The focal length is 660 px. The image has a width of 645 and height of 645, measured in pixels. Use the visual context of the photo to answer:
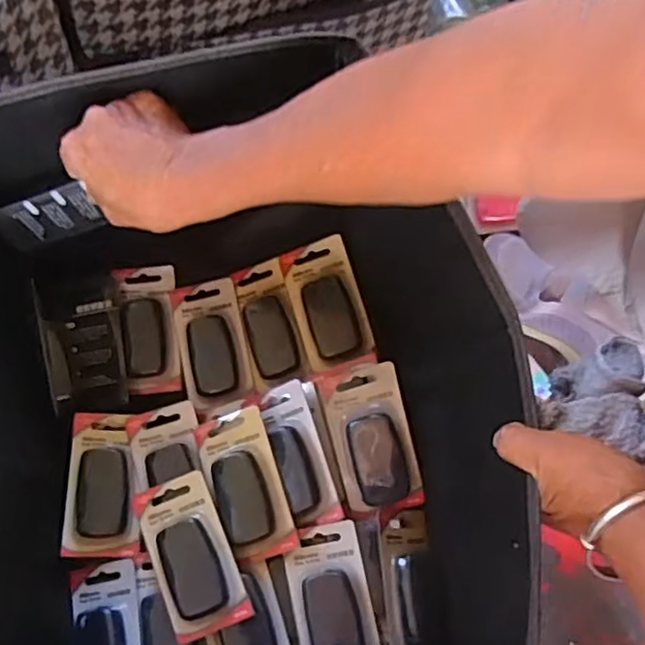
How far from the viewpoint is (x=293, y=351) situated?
53.8 centimetres

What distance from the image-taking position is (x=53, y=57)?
1.886 ft

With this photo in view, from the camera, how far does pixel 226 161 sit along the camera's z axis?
1.276 ft

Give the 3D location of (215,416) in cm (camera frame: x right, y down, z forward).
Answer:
(-8.4, 7.7, 50.5)

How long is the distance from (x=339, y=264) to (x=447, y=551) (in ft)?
0.799

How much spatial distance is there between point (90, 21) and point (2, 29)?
69 mm

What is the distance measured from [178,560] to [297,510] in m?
0.091

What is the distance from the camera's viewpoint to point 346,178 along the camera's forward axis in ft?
1.166

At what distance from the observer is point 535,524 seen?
0.339 m

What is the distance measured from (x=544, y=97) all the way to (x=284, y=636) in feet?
1.193

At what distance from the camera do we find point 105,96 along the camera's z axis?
43.2 cm

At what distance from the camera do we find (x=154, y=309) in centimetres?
55.5

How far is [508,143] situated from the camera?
1.010 feet

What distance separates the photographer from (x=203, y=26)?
0.609 m

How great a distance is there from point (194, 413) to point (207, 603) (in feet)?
0.481

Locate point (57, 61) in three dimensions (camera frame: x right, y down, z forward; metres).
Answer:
(-0.222, -0.208, 0.580)

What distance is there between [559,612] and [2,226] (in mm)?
618

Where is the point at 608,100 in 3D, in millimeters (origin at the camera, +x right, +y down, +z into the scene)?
(107, -79, 271)
